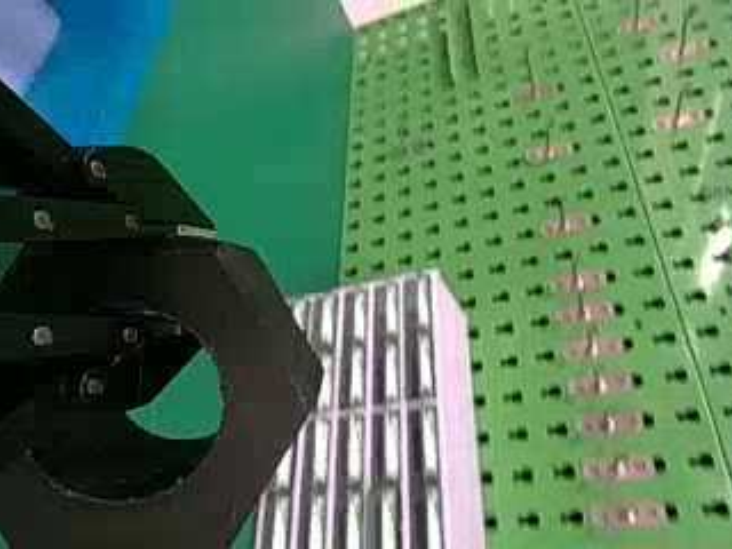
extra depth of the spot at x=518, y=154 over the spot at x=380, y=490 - 32.7 cm.
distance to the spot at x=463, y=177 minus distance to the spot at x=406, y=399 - 32.1 cm.
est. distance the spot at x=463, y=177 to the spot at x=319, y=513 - 58.4 cm.
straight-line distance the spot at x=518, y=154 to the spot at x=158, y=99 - 55.3 cm.
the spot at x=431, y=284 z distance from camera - 59.1 cm.
